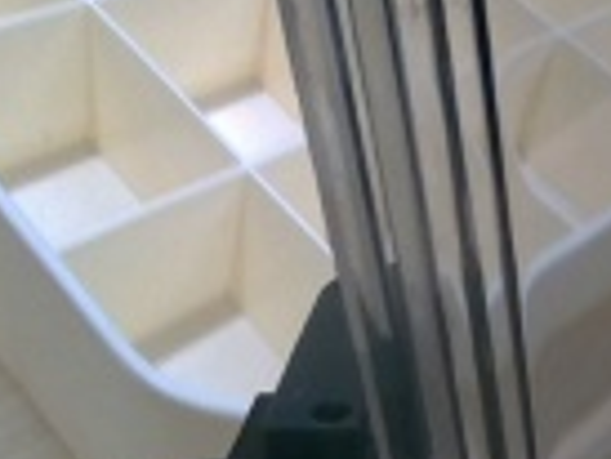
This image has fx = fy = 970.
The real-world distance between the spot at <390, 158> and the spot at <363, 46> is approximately 0.8 cm.
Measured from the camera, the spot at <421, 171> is 6.9 cm away.
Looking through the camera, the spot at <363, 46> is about 6.7 cm away.
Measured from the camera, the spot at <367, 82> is 6.8 cm away.
